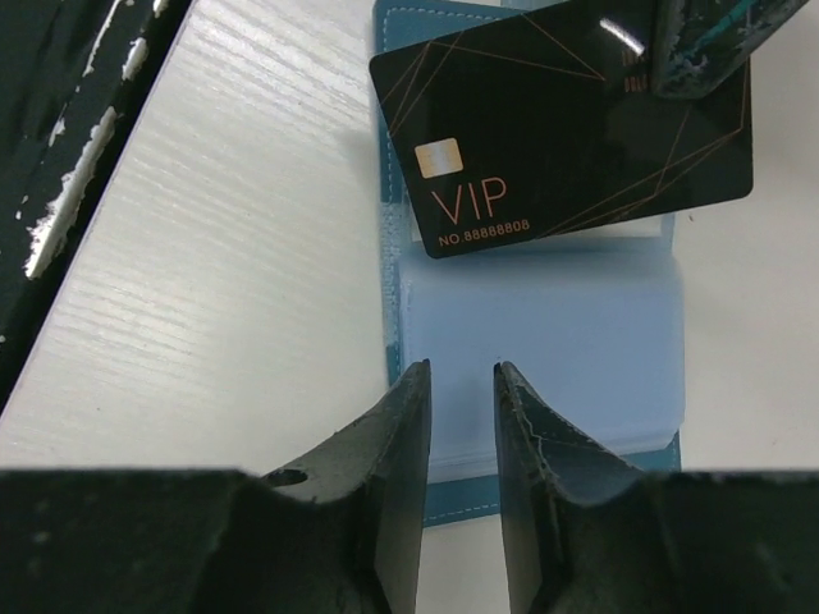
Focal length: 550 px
If only the left half of the picture were kept, would the black credit card @ (543, 147) be cropped out? Answer: yes
To hold on to the card holder @ (562, 306) for as long as possible while panning, which way should the camera go, left or right? Answer: right
Suppose a camera move to centre the card holder @ (562, 306) is too large. Which side of centre will the card holder @ (562, 306) end up on, right or left? Answer: left
